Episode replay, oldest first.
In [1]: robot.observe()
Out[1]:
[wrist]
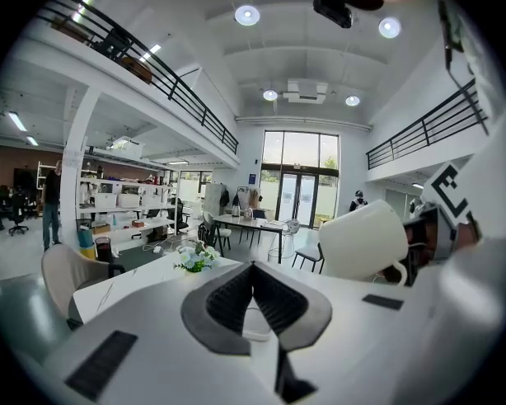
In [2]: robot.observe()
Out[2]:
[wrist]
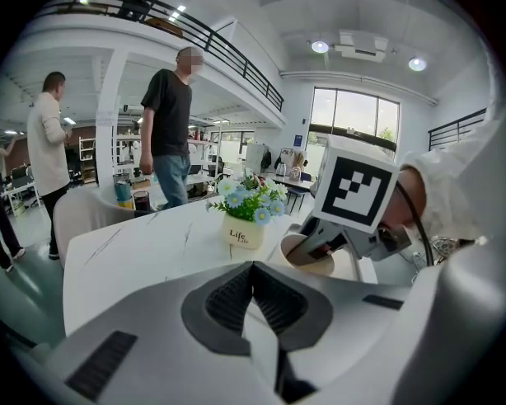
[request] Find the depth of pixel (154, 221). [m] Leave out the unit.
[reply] 0.33
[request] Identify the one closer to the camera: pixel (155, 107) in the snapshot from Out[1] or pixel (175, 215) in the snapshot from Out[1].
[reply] pixel (155, 107) in the snapshot from Out[1]
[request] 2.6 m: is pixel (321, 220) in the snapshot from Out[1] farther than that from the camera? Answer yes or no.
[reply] yes
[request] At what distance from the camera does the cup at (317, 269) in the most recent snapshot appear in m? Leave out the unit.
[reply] 0.16
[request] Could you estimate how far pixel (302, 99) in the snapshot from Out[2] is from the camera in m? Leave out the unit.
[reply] 3.91
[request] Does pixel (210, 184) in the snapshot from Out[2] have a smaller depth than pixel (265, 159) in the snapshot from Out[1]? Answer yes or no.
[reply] yes
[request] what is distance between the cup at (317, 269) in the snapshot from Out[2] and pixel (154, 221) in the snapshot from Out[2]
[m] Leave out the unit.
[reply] 0.44
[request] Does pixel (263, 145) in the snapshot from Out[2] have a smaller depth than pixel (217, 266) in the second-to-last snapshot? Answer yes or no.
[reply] no
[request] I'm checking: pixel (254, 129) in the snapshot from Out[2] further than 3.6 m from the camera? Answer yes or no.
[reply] yes
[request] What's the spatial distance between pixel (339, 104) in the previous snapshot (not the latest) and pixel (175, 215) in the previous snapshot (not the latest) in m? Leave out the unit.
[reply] 7.37
